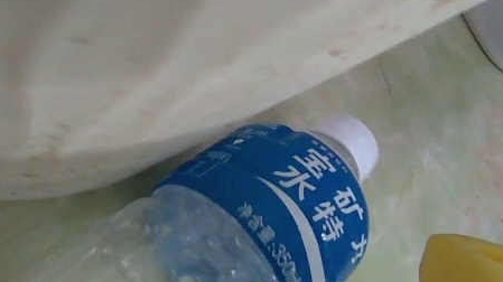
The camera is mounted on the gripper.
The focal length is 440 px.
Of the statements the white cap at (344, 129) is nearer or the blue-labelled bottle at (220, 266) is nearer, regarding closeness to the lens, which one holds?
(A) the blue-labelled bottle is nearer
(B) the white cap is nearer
A

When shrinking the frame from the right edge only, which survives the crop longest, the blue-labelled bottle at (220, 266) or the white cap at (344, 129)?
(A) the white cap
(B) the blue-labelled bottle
B

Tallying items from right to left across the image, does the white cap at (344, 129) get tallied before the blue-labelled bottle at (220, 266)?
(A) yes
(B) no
A

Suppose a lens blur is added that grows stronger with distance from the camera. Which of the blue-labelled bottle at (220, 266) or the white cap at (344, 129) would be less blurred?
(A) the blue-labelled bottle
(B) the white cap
A

